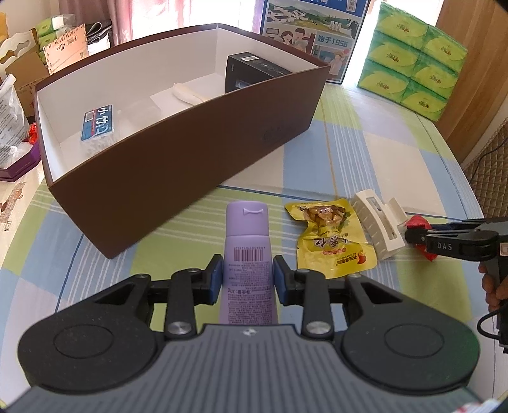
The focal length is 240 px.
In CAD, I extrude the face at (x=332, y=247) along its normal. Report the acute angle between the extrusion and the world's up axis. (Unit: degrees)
Approximately 21 deg.

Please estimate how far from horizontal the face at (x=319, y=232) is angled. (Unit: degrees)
Approximately 22 deg.

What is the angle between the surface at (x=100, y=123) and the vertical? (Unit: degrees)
Approximately 88 deg.

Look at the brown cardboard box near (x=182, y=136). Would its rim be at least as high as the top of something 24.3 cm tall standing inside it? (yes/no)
No.

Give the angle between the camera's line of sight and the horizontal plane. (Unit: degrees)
Approximately 55 deg.

